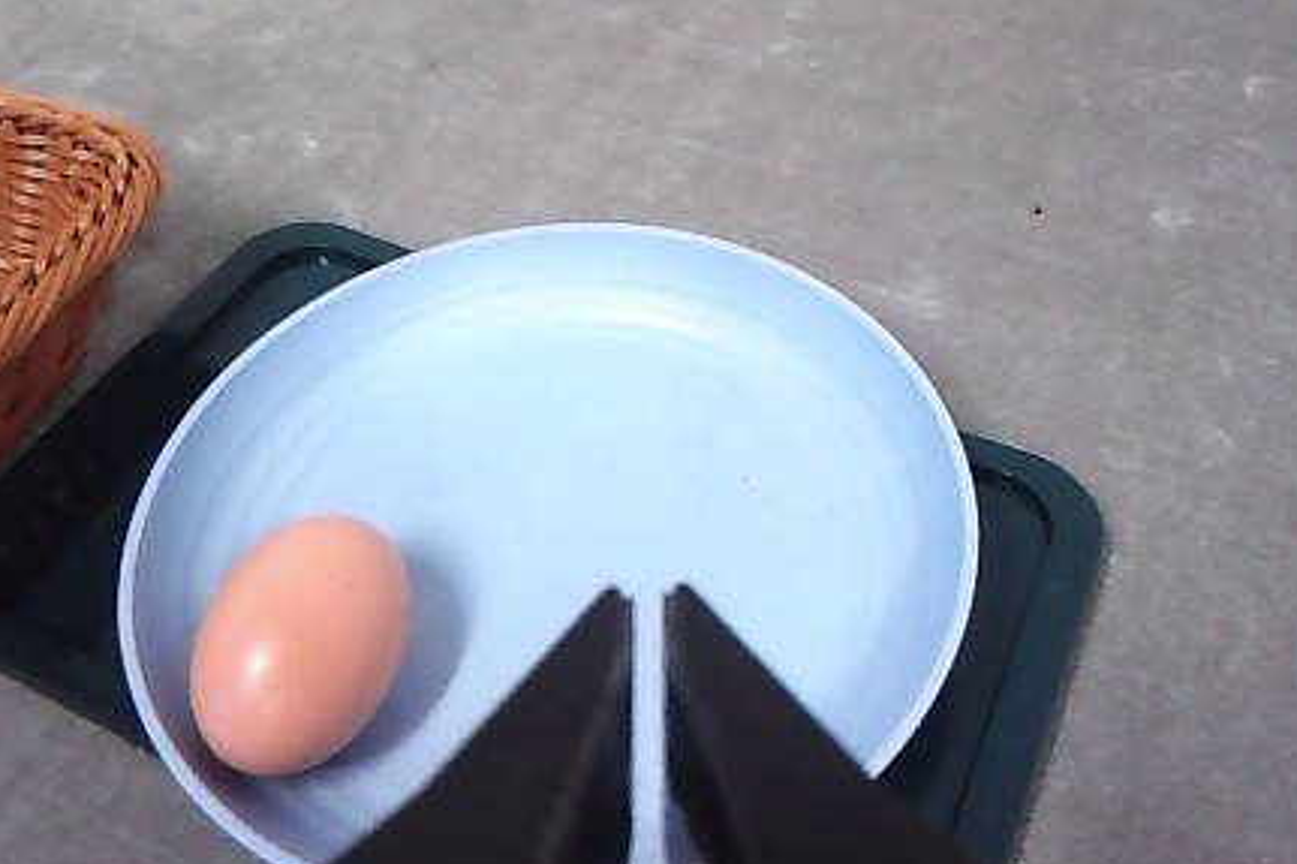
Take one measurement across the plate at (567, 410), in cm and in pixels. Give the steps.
True size ≈ 19.3 cm
Edges: (135, 515), (966, 606)
Size in pixels = √((966 - 135)² + (606 - 515)²) = 836 px
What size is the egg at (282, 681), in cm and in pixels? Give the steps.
True size ≈ 5.7 cm
Edges: (239, 769), (363, 521)
Size in pixels = √((363 - 239)² + (769 - 521)²) = 277 px
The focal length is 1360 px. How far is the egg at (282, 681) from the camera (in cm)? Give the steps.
Distance = focal length × true size / size in pixels = 1360 × 5.7 / 277 = 28.0 cm
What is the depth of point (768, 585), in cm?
33.1
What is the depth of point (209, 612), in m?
0.293
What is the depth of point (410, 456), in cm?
36.2
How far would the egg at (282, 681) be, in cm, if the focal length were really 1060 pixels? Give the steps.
Distance = focal length × true size / size in pixels = 1060 × 5.7 / 277 = 21.8 cm
